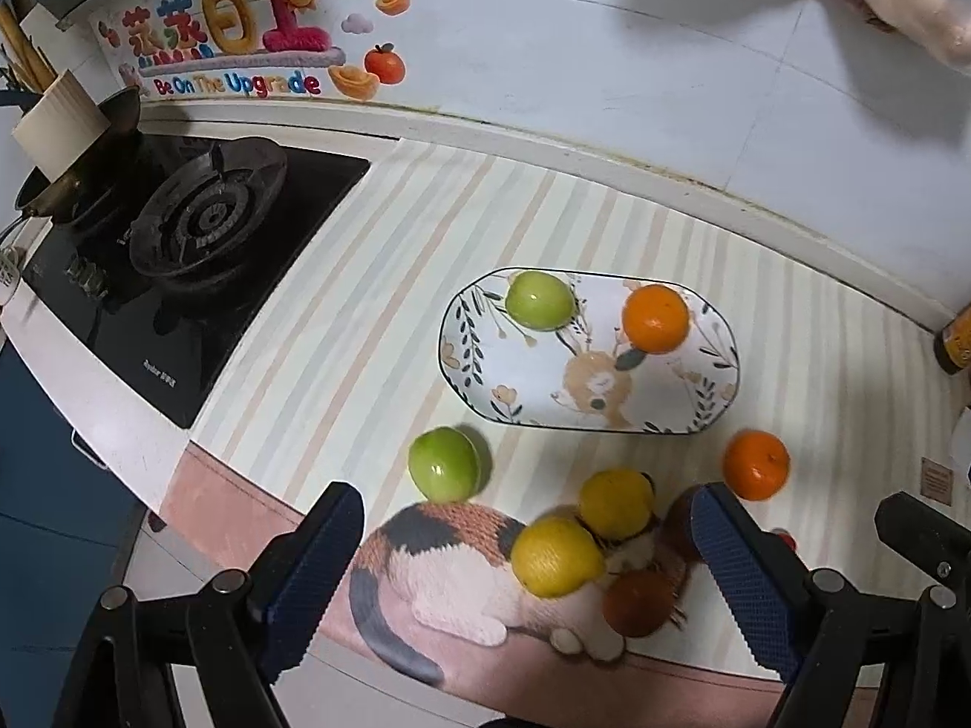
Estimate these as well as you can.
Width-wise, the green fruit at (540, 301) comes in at 6 cm.
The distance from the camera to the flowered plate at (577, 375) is 40 cm.
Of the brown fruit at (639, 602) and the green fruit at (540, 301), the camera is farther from the green fruit.
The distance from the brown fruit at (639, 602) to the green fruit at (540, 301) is 25 cm.
